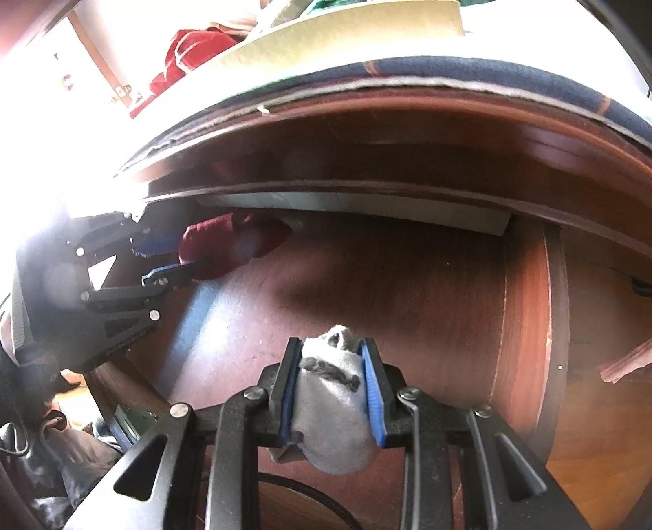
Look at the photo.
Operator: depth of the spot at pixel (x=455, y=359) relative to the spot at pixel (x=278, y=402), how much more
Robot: 0.075 metres.
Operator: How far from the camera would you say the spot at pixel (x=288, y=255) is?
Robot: 0.235 metres.
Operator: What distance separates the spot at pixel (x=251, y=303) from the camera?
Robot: 0.224 metres.
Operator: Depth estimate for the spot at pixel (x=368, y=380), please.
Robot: 0.092 metres.
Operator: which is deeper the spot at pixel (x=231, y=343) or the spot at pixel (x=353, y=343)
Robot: The spot at pixel (x=231, y=343).
